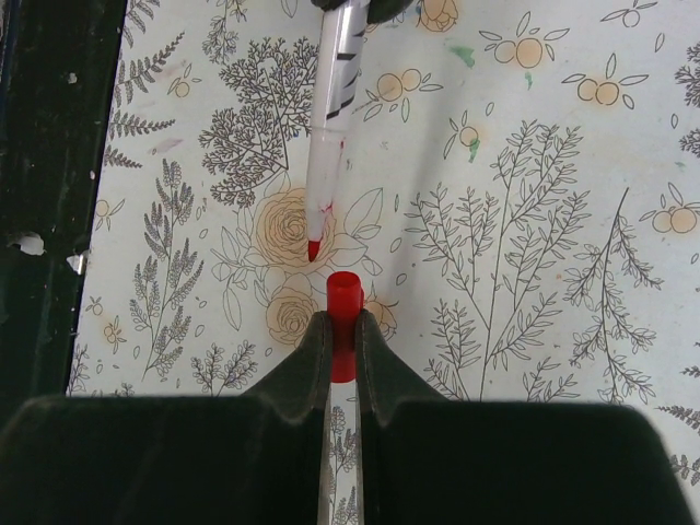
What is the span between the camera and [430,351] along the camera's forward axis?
7.55 inches

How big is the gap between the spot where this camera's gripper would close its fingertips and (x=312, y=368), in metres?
0.054

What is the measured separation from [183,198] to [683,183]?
221 mm

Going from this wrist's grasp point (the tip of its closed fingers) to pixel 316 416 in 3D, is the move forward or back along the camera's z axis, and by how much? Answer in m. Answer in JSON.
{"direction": "back", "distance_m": 0.083}

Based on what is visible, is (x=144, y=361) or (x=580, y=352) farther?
(x=144, y=361)

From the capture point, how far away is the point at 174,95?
21.0 cm

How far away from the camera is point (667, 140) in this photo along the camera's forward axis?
17.4cm

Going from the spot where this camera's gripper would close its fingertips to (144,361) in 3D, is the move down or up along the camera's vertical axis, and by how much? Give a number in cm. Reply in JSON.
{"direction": "down", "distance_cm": 2.8}

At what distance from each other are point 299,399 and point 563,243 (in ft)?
0.487

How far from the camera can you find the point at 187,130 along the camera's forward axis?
0.209 meters

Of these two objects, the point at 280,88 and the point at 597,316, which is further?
the point at 280,88

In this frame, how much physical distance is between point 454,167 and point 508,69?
48mm

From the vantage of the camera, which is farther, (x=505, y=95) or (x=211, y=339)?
(x=211, y=339)

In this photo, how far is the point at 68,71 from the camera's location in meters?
0.221

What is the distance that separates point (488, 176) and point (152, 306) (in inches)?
6.77

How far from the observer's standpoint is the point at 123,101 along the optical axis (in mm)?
215

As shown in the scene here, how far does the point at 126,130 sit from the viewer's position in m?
0.215

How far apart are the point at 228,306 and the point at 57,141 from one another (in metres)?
0.129

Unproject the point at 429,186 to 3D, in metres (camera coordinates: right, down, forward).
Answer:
(0.035, -0.036, 0.191)

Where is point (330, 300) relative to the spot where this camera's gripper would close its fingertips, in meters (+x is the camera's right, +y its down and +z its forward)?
(-0.005, -0.009, -0.013)

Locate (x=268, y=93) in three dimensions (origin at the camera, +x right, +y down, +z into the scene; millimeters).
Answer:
(-39, -82, 202)

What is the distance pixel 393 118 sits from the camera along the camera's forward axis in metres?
0.193

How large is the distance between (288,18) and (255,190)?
3.24 inches

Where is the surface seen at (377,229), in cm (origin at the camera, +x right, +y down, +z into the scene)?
(1.2, -1.7, 19.5)

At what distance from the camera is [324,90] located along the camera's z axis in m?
0.099
